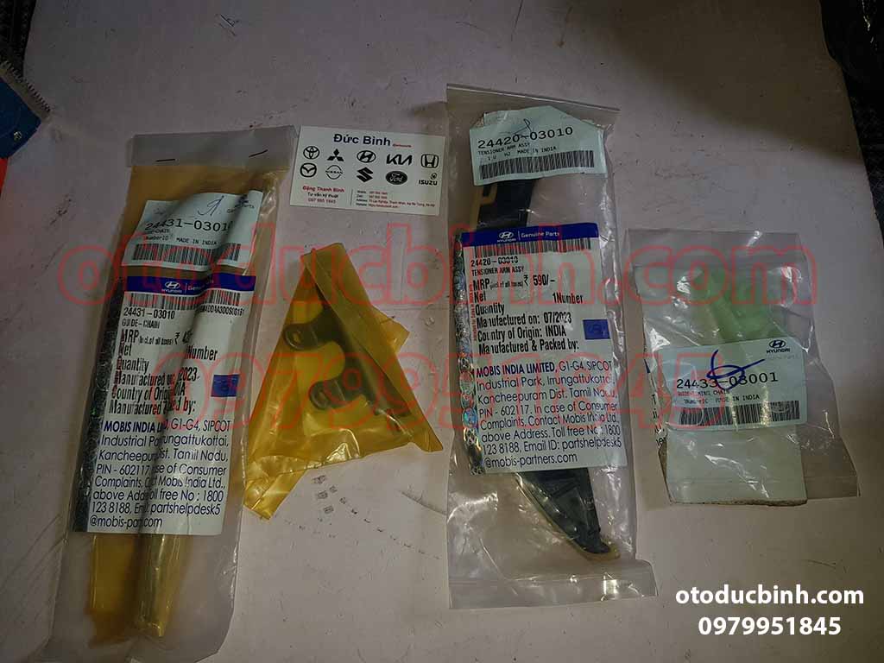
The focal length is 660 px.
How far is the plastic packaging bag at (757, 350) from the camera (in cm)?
36.9
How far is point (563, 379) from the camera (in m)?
0.361
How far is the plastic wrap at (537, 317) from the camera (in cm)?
37.3
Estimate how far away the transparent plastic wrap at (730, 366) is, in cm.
36.9
